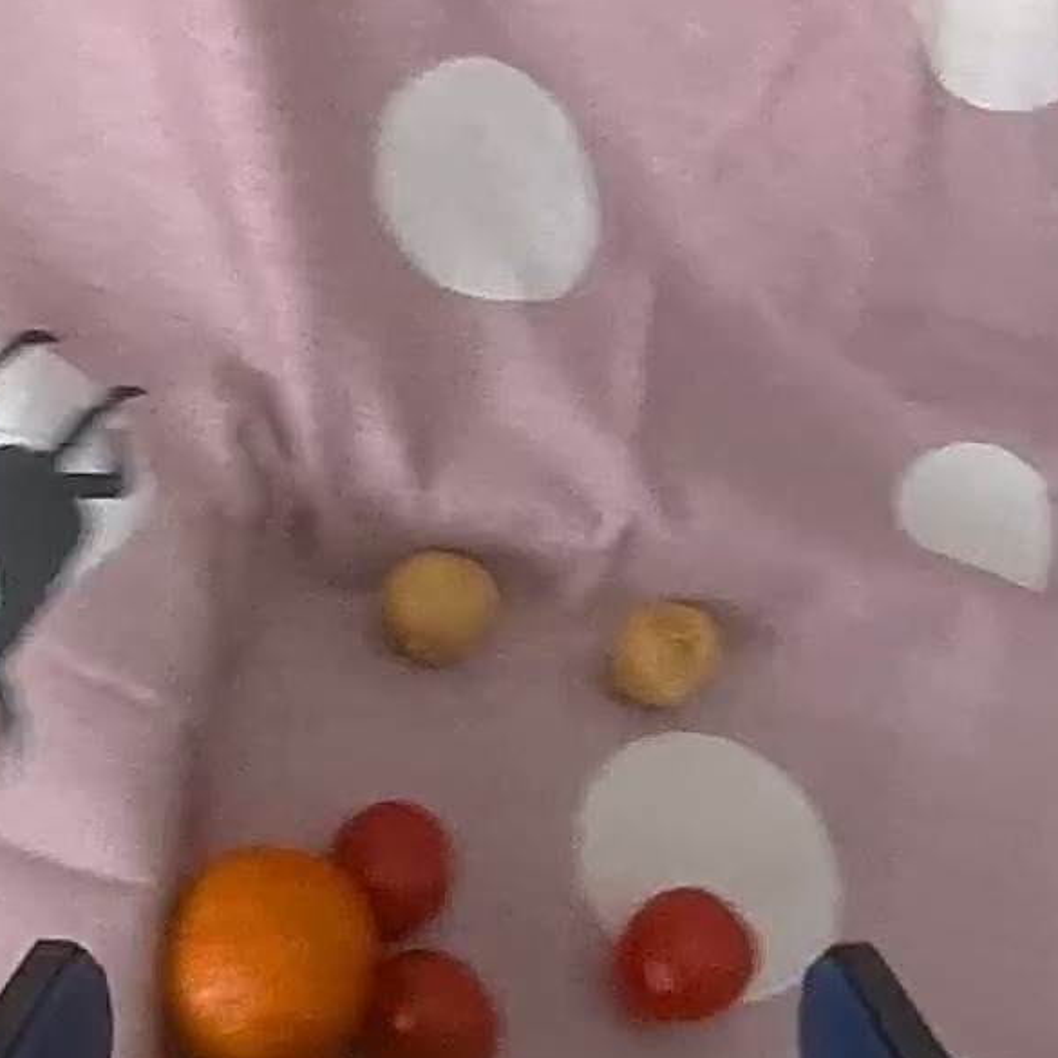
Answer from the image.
Query: Would you need to add to the pink polka-dot cloth @ 825,64's x-coordinate to reach the centre's x?
Result: no
Query: In a 1x2 grid whose cells are indexed by increasing x, which cell contains the pink polka-dot cloth @ 825,64, column 0 or column 1?
Result: column 1
